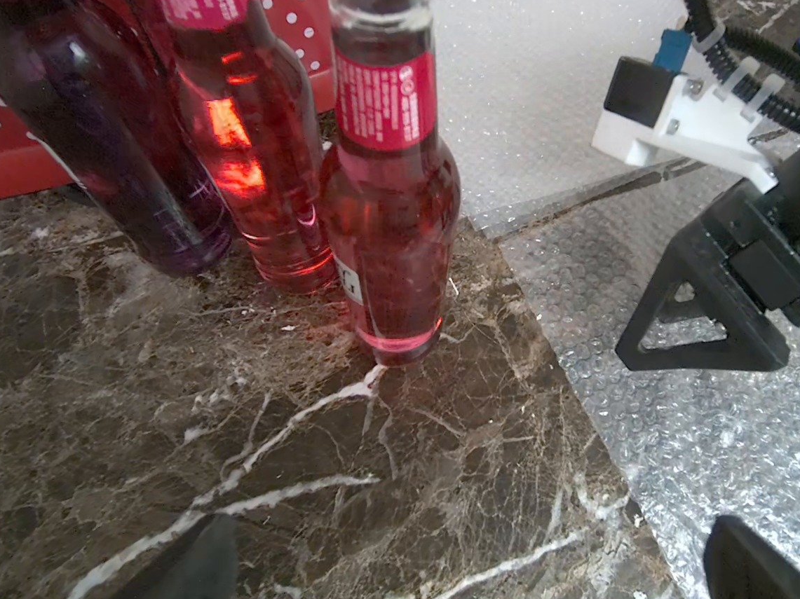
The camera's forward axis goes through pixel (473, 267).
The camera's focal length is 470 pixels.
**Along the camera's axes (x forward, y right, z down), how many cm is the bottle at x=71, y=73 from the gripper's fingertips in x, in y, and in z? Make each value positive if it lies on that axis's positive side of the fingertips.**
(8.2, -15.0, -12.1)

